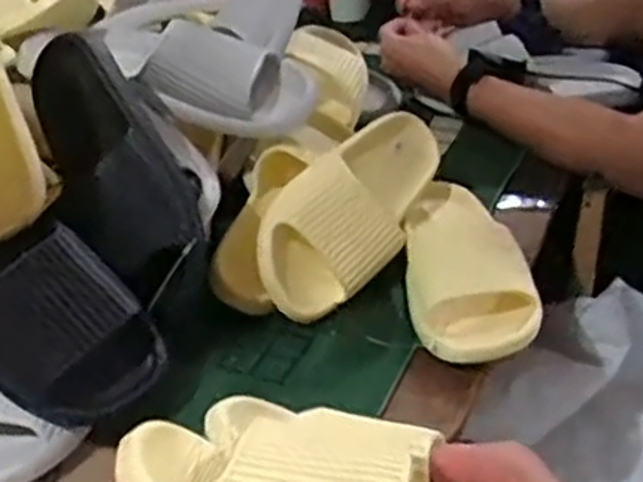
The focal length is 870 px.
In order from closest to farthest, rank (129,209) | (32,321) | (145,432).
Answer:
(145,432)
(32,321)
(129,209)

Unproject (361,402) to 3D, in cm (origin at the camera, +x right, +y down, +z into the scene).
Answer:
(3.1, 12.3, 66.7)

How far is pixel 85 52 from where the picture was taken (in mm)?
749

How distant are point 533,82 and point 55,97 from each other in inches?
22.79

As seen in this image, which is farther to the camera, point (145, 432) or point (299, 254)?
point (299, 254)

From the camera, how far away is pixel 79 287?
2.119ft

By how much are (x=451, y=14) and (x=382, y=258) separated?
0.548 metres

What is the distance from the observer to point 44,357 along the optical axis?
63.9cm

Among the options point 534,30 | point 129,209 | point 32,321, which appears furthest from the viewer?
point 534,30

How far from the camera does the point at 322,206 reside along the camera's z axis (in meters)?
0.763

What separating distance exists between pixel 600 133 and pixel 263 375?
513 millimetres

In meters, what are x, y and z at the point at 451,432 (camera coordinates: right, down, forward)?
(0.095, 0.138, 0.632)

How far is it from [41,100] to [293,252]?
0.898ft

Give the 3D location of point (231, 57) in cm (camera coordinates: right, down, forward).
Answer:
(-8.7, -17.9, 84.3)

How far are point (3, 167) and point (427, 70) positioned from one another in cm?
61.4

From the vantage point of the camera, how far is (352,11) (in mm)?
1592

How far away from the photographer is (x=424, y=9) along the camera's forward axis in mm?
1160

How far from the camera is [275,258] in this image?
0.753 meters

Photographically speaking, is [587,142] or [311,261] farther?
[587,142]

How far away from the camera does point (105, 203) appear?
71.3 centimetres

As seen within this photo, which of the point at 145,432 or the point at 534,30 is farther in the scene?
the point at 534,30

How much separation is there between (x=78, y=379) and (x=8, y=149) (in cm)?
17.9

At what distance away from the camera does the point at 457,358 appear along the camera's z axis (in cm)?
69.2
